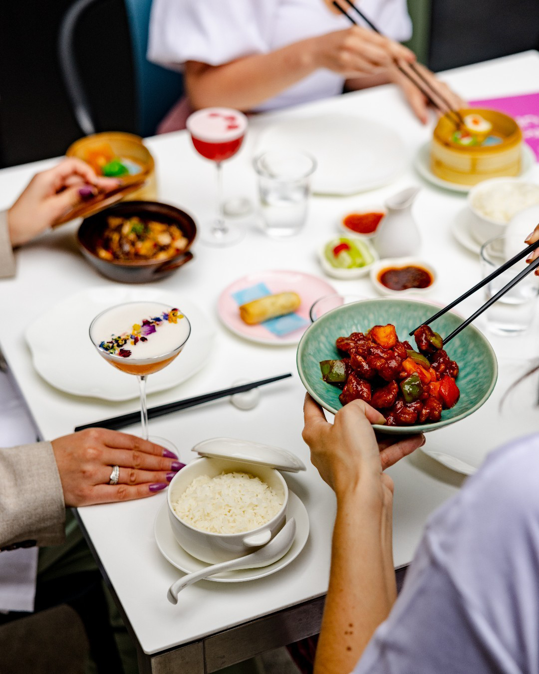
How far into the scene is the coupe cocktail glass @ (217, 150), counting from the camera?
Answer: 136.2 cm.
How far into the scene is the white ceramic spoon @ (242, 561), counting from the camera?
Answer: 95.0 cm.
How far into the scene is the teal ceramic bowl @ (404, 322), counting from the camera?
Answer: 109.9 cm.
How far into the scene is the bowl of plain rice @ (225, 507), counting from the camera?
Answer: 98.9 cm.
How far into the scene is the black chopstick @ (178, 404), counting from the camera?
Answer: 112.7 cm.
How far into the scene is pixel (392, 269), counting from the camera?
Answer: 130.3 cm.
